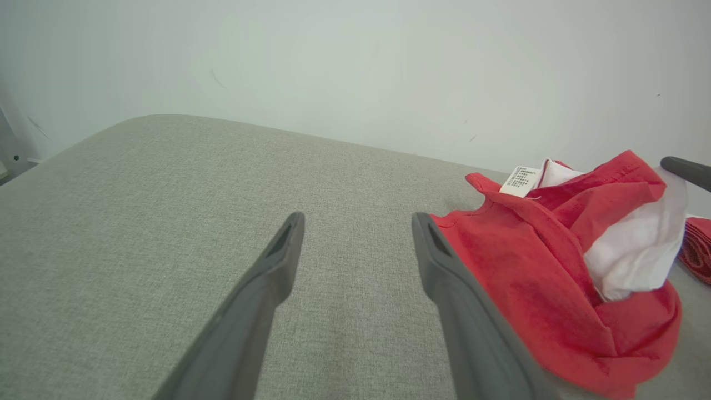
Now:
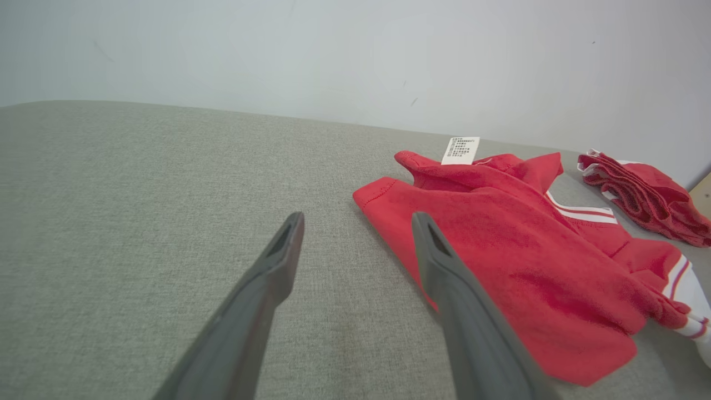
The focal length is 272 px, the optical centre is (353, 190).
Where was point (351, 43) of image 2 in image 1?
[420, 83]
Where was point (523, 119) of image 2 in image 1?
[582, 163]
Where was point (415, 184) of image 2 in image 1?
[483, 214]
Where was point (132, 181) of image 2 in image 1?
[256, 186]
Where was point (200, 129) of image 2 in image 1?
[298, 149]
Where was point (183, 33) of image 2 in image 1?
[281, 68]
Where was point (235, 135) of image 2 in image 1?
[326, 157]
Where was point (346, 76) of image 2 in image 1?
[412, 112]
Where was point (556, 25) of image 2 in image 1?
[621, 76]
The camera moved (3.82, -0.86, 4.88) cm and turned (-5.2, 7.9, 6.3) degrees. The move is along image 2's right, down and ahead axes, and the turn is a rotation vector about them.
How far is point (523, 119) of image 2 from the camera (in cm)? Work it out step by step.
Same point in image 1: (582, 163)
Lens distortion: too large to triangulate
Depth by eye ~ 65.2 cm
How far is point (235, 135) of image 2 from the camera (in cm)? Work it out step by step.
Same point in image 1: (326, 157)
Lens distortion: small
With the camera's turn undone = (326, 157) rotated by (5.2, -7.9, -6.3) degrees = (282, 136)
Parallax in x = 282 - 235 = 47 px
Pixels from centre = 282 - 353 = -71 px
Depth = (focal length * move right - pixels from centre * move ahead) / parallax = (272 * 3.82 - (-71) * 4.88) / 47 = (1039.04 - (-346.48)) / 47 = 1385.52 / 47 = 29.5 cm
